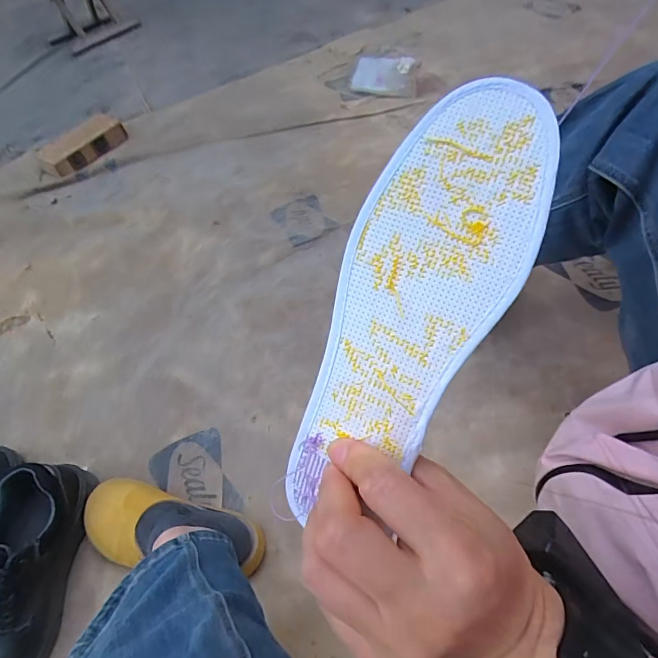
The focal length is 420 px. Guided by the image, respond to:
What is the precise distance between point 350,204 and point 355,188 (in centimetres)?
8.4

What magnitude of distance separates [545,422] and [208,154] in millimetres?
1089

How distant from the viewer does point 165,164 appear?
1.202 m

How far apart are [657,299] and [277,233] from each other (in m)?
0.741

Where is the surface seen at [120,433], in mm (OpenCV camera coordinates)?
(-346, 173, 702)

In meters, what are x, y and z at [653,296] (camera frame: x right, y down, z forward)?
(0.297, -0.030, 0.387)

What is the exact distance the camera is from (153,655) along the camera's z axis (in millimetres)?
305

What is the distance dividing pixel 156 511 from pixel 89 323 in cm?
50.9

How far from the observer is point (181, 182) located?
3.852 ft

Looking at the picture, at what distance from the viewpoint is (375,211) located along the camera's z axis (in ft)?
0.659

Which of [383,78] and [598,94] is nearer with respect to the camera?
[598,94]

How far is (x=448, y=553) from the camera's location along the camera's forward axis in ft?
0.503

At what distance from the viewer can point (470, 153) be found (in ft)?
0.630

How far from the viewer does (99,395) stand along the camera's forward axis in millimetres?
745

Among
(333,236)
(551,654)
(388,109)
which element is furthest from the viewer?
(388,109)

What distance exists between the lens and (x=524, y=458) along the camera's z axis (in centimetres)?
58.9

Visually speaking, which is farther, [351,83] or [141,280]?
[351,83]

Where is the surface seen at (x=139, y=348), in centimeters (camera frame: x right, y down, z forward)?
(-36.6, 3.8, 81.5)

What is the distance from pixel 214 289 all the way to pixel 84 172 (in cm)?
73.5

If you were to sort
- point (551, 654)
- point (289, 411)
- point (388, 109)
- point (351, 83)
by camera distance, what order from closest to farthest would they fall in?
point (551, 654)
point (289, 411)
point (388, 109)
point (351, 83)

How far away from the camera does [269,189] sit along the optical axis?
3.432ft

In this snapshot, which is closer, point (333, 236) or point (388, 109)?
point (333, 236)

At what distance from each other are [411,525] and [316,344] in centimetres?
58.4
